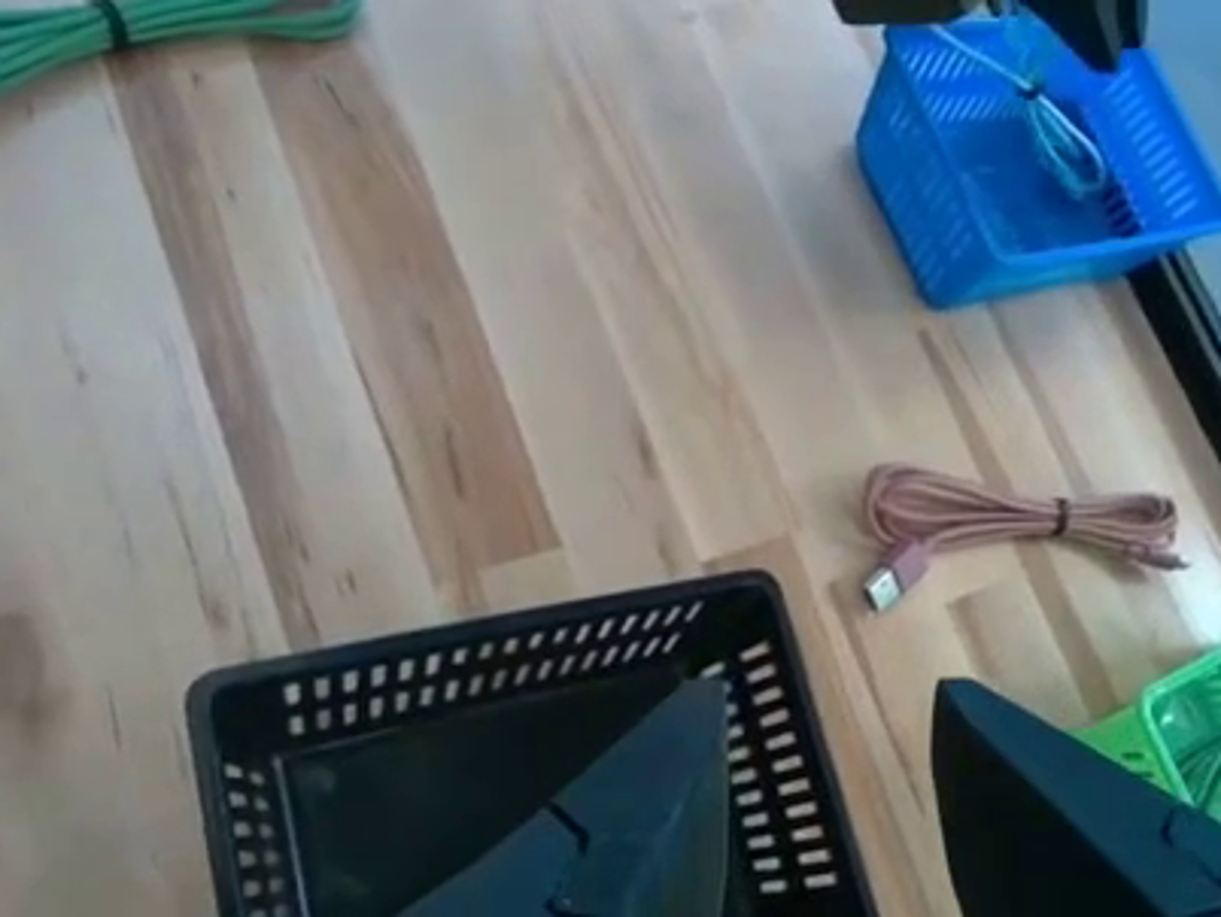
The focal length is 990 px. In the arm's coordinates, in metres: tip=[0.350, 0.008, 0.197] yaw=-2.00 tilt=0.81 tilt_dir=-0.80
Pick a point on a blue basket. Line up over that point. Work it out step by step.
Blue basket: pixel (952, 214)
Going straight down, the gripper lands at: (535, 855)
Gap right in the image ≈ 0.138 m
Gap up in the image ≈ 0.247 m
Image right, in the arm's axes = (cos(yaw), sin(yaw)) = (cos(-2.00), sin(-2.00)) = (-0.416, -0.909)
Image up, in the arm's axes = (-sin(yaw), cos(yaw)) = (0.909, -0.416)
Move = gap right × image right + gap up × image up = 0.138 × (-0.416, -0.909) + 0.247 × (0.909, -0.416) = (0.167, -0.228) m
Target = tip + move = (0.350, 0.008) + (0.167, -0.228) = (0.517, -0.220) m
Length of the move = √(0.167² + (-0.228)²) = 0.283 m
Lined up already (within 0.02 m)? 0.283 ≥ 0.02, so no
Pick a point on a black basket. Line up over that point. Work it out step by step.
Black basket: pixel (323, 727)
Going straight down, the gripper lands at: (535, 855)
Gap right in the image ≈ -0.063 m
Gap up in the image ≈ 0.030 m
Image right, in the arm's axes = (cos(yaw), sin(yaw)) = (cos(-2.00), sin(-2.00)) = (-0.416, -0.909)
Image up, in the arm's axes = (-sin(yaw), cos(yaw)) = (0.909, -0.416)
Move = gap right × image right + gap up × image up = -0.063 × (-0.416, -0.909) + 0.030 × (0.909, -0.416) = (0.053, 0.045) m
Target = tip + move = (0.350, 0.008) + (0.053, 0.045) = (0.403, 0.053) m
Length of the move = √(0.053² + 0.045²) = 0.070 m
Lined up already (within 0.02 m)? 0.070 ≥ 0.02, so no
